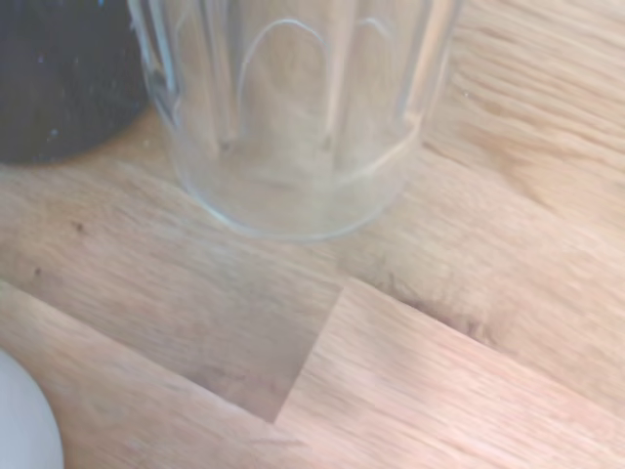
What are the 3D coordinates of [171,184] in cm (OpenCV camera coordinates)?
(-4.9, -1.8, 19.3)

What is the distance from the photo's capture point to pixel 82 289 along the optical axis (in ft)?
0.60

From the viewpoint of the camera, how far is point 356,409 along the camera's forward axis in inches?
7.04

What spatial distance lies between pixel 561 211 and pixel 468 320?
50 millimetres

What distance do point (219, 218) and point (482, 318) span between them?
0.09 meters

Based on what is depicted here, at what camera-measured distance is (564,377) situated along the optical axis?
18.4 cm

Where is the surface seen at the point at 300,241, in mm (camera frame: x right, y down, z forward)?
(-7, 1, 190)

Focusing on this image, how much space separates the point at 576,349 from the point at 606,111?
3.34 inches

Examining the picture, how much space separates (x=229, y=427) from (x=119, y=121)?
10.2 cm

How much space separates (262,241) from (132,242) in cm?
4.1

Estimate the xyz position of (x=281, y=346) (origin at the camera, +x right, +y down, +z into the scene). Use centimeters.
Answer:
(-1.2, 3.4, 18.2)

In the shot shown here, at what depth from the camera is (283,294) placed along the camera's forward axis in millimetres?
186

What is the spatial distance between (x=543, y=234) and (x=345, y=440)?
0.09 metres

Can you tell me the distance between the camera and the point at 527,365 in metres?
0.18

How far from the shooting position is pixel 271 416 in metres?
0.18

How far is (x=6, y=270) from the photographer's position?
183 millimetres

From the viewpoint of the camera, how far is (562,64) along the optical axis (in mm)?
211

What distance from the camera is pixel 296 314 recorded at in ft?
0.61
